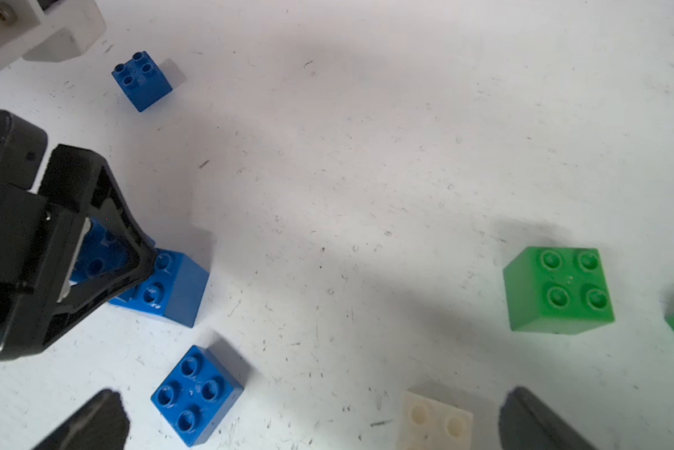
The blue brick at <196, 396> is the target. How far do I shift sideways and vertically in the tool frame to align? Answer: Move 6.0 cm to the left and 8.5 cm down.
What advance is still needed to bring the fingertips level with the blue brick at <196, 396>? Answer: About 6.6 cm along the axis.
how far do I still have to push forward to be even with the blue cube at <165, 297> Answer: About 9.2 cm.
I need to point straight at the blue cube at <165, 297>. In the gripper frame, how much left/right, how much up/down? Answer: The alignment correction needed for the blue cube at <165, 297> in the gripper frame is 7.8 cm to the left and 4.8 cm down.
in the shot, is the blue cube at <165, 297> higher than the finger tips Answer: Yes.
